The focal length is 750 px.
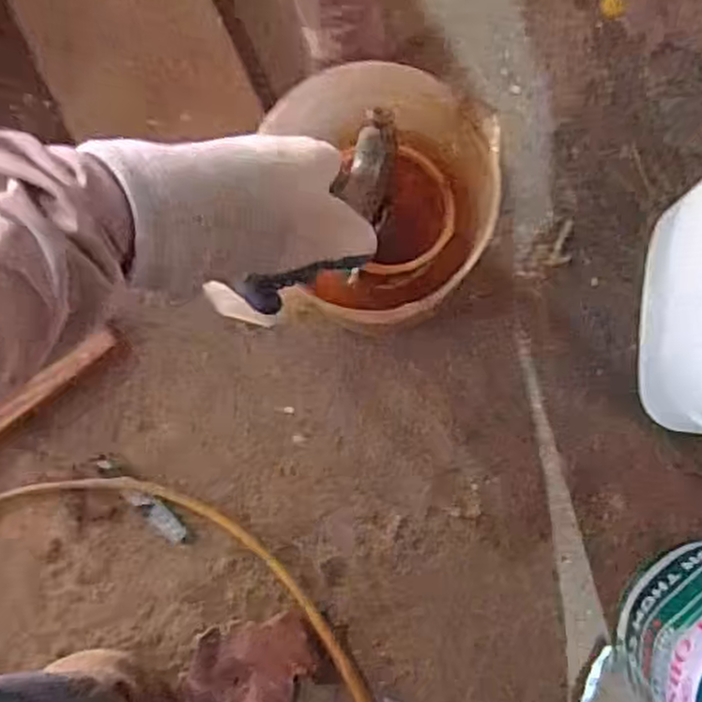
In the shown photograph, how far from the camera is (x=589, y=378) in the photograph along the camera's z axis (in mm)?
595

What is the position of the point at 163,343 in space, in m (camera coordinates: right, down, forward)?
(-0.147, -0.003, 0.637)

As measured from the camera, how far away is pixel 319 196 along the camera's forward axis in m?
0.330

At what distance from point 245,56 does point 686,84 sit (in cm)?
36.2

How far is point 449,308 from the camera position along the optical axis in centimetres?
60.0

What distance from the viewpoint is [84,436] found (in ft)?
2.102

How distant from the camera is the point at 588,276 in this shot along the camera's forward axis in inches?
23.80

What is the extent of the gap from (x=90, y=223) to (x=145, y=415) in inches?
15.53

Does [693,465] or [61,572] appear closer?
[693,465]

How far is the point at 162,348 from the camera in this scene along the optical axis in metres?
0.637

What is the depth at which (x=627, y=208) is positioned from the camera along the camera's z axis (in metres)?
0.605

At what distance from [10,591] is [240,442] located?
0.223 metres

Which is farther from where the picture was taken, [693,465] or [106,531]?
[106,531]

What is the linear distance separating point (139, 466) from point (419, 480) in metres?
0.229

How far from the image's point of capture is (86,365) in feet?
2.085

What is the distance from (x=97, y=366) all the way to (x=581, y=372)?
394mm

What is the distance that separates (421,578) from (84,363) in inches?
12.67

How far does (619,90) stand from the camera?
0.614 metres

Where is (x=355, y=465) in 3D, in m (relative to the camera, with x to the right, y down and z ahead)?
(0.006, 0.096, 0.616)

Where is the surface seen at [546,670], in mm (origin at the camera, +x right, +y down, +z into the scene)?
(161, 264, 581)
